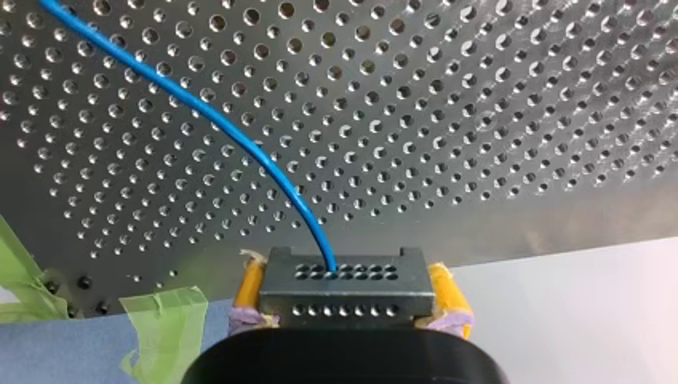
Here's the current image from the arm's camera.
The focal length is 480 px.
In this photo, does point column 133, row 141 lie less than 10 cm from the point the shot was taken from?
nope
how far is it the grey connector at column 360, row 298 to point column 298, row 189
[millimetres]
222 mm
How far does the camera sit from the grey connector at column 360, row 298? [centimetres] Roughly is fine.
13 cm
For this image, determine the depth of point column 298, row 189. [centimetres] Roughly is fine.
34 cm
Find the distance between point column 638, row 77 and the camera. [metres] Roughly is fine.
0.30 m
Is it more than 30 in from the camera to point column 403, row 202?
nope
